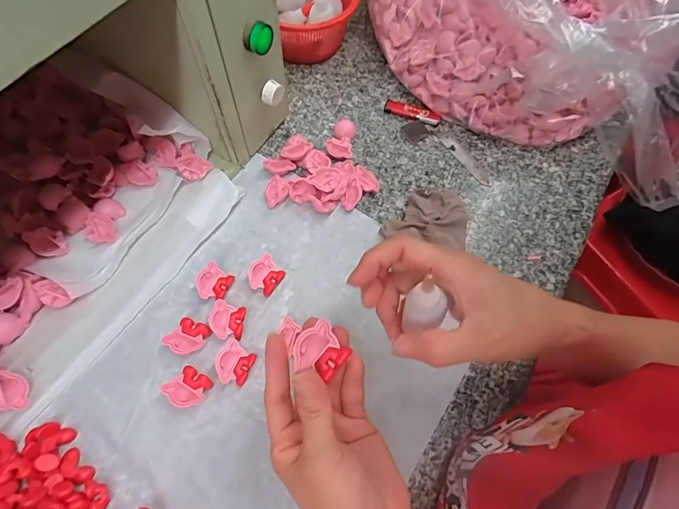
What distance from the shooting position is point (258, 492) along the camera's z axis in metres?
0.33

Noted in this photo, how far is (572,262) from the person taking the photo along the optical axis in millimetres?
437

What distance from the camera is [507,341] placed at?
221 mm

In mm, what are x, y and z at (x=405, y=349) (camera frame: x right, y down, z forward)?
(39, 56, 230)

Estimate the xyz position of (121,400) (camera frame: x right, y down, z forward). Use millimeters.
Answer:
(-199, 134, 356)

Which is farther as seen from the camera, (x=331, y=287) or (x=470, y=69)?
(x=470, y=69)

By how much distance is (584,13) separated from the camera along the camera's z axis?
532 millimetres

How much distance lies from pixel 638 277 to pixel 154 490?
2.651ft

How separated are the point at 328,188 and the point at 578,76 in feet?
1.02

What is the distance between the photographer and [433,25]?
0.49m

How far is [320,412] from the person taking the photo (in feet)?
0.76

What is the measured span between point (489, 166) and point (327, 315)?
283 mm

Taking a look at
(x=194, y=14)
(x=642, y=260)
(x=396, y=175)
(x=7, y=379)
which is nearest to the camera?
(x=194, y=14)

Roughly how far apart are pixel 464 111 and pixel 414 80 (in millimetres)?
78

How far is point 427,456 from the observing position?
13.64 inches

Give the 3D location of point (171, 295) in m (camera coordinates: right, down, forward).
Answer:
(-0.173, 0.042, 0.401)

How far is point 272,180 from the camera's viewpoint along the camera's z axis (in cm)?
45.0

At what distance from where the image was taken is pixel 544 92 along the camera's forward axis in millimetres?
450

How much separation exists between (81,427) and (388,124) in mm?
473

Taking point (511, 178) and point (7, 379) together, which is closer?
point (7, 379)

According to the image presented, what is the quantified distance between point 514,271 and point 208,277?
32.9 centimetres

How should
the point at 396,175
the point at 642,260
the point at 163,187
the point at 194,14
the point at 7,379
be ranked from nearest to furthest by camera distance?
1. the point at 194,14
2. the point at 7,379
3. the point at 163,187
4. the point at 396,175
5. the point at 642,260
